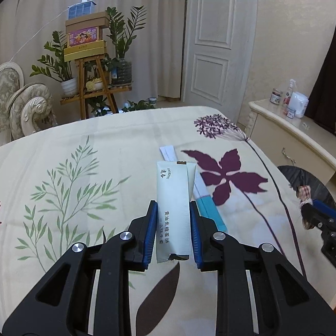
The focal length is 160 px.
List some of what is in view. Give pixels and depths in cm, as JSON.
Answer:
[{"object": "floral tabletop", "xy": [69, 155], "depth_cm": 26.1}, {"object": "pale green printed sachet", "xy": [173, 207], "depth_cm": 11.8}]

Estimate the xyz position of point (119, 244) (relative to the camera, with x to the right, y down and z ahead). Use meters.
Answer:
(-0.024, 0.038, 0.070)

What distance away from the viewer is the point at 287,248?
137 millimetres

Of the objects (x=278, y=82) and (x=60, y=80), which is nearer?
(x=60, y=80)

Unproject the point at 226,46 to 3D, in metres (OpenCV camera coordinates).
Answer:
(0.570, -1.226, 1.176)

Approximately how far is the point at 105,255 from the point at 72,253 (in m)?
0.02

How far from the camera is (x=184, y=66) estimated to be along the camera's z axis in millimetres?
1755

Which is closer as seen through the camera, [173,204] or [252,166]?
[173,204]

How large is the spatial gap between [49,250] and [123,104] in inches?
57.61

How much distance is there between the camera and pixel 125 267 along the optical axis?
63 millimetres

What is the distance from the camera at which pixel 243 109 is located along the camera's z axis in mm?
1420

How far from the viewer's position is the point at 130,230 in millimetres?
86

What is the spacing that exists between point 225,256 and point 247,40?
1.67m

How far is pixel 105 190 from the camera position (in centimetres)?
20.6

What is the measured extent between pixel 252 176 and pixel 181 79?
2044 millimetres

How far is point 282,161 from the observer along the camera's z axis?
0.78m

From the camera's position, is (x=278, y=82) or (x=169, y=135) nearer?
(x=169, y=135)

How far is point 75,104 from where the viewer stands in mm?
1072
